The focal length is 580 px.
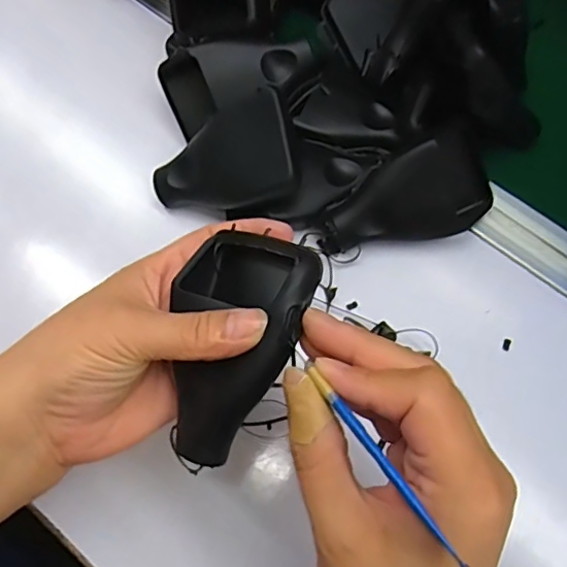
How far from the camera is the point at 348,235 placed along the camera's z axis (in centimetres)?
36.1

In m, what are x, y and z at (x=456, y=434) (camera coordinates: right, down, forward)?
(0.057, 0.050, 0.190)

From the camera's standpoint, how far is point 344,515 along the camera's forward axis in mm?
204

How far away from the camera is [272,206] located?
1.172ft

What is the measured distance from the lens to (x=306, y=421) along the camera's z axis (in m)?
0.212

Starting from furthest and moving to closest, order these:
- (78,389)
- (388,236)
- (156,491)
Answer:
(388,236) → (156,491) → (78,389)

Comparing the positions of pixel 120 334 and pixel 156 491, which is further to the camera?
pixel 156 491

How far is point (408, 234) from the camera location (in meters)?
0.366

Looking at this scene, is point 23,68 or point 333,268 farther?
point 23,68

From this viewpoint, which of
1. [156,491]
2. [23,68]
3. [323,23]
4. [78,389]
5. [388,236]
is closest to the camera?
[78,389]

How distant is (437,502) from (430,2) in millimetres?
297

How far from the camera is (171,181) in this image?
368 millimetres

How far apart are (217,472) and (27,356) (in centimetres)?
13.6

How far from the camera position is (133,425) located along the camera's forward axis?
10.36 inches

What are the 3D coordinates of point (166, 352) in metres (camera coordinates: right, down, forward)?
(-0.049, 0.029, 0.243)

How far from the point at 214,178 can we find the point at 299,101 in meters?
0.083

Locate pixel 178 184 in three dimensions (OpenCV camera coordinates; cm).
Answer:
(-6.6, -6.3, 36.7)

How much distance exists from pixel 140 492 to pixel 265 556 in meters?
0.077

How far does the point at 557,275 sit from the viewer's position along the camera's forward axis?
0.376 metres

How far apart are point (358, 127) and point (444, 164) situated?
0.065 metres

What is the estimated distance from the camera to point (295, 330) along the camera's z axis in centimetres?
23.8

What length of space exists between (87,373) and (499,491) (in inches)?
6.36

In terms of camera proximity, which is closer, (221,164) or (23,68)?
(221,164)
